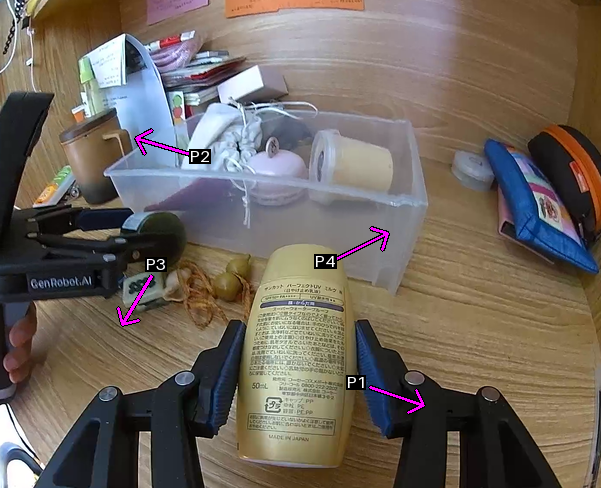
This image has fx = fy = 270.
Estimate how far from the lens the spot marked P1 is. approx. 2.3 in
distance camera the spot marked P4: approx. 5.8 in
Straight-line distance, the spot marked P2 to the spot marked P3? approx. 12.7 in
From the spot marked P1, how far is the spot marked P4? approx. 4.1 in
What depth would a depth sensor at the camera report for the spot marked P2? approx. 13.5 in
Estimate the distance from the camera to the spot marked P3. approx. 6.2 in
